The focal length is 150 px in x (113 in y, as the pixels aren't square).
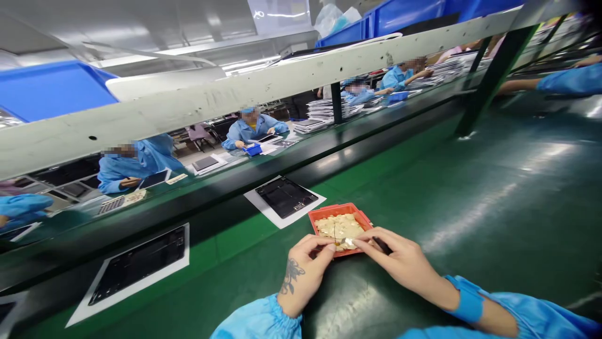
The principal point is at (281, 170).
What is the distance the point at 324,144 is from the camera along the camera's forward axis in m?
1.218

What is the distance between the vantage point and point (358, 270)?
1.102ft

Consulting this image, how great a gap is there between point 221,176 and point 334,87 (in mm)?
1084

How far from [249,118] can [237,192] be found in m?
0.960

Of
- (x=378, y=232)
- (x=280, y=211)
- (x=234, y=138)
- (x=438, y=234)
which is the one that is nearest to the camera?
(x=378, y=232)

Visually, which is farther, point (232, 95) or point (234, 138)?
point (234, 138)

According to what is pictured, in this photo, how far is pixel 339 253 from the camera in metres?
0.331

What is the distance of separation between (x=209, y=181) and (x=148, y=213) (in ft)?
1.159

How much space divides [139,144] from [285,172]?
1133 mm

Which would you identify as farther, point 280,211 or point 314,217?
point 280,211

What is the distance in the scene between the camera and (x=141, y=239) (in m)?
0.571

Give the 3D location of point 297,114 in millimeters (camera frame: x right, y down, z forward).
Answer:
(488, -2287, 4604)

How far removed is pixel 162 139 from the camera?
98.9cm

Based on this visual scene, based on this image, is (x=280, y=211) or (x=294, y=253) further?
(x=280, y=211)

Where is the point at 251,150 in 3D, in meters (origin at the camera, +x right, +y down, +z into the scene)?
(-0.212, -0.184, 1.049)

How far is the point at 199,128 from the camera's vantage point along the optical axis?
155.09 inches

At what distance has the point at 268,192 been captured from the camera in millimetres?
633

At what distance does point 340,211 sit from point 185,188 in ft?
2.879

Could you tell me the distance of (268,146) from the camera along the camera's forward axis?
112.0 centimetres

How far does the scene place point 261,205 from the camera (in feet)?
1.860

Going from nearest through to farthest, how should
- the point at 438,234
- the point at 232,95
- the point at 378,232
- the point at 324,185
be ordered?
1. the point at 232,95
2. the point at 378,232
3. the point at 438,234
4. the point at 324,185

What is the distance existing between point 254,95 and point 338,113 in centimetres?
110.8

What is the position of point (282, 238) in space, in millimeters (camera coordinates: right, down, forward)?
(3, 253, 419)
